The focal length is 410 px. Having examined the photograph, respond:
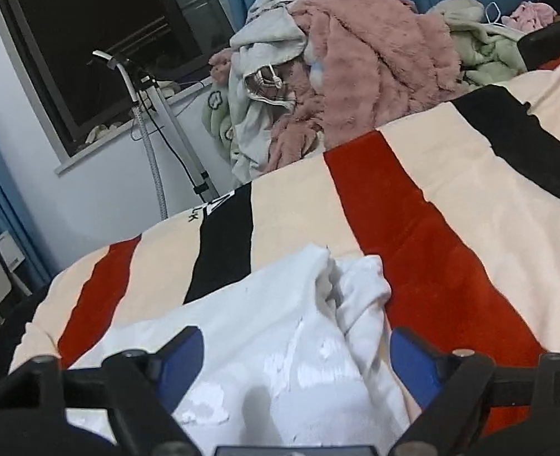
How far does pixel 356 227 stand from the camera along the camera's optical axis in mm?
417

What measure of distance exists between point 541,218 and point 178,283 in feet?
1.309

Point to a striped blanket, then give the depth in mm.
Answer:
(483, 246), 318 mm

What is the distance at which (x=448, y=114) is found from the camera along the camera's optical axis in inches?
21.60

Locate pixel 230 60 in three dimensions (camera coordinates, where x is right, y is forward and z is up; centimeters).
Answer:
(-16.2, 125.6, 53.7)

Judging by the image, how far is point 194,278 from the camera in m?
0.477

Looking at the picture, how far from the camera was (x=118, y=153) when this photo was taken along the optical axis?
67.26 inches

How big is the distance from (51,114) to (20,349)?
1579 millimetres

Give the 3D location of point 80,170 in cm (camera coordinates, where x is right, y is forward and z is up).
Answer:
(-91.5, 173.2, 26.7)

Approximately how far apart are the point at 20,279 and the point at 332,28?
1.724 m

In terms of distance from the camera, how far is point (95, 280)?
1.937 ft

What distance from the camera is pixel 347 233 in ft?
1.348

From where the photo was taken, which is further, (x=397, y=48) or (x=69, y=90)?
(x=69, y=90)

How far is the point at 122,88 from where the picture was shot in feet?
5.686

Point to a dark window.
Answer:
[88,6]

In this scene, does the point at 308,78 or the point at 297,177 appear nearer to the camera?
the point at 297,177

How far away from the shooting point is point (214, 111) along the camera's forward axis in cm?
142.3

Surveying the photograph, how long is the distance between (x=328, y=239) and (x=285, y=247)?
47 mm
